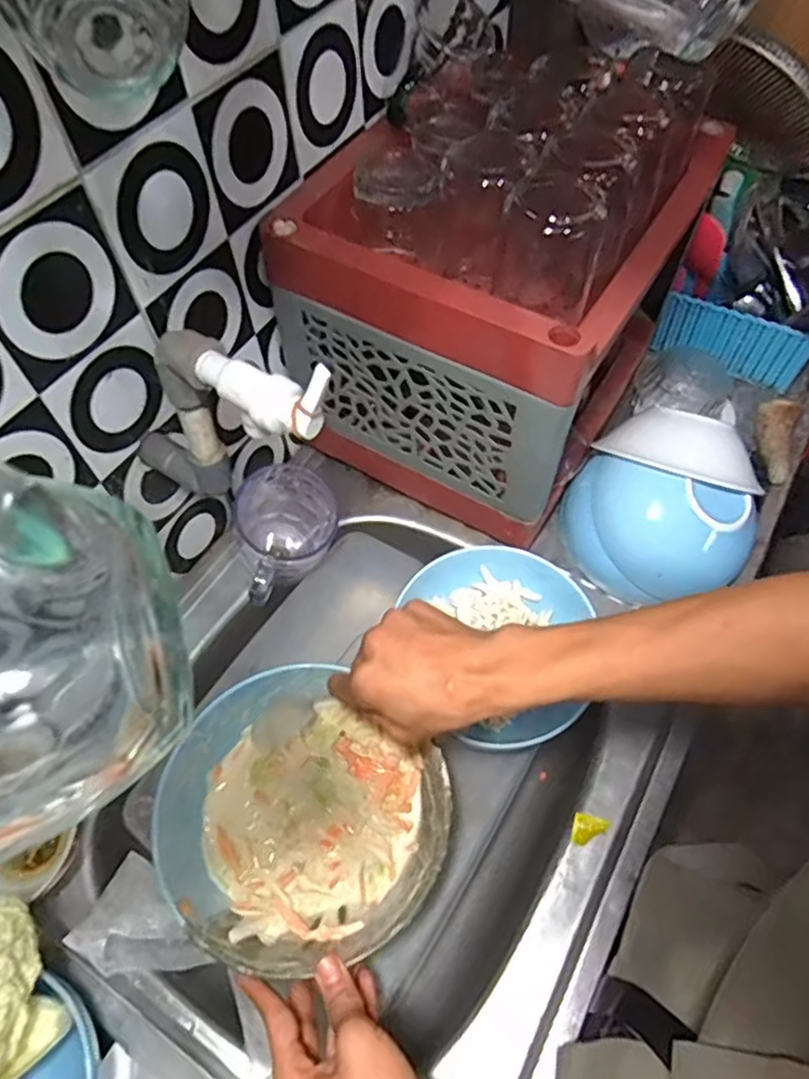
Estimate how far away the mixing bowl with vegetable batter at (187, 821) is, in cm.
48.5
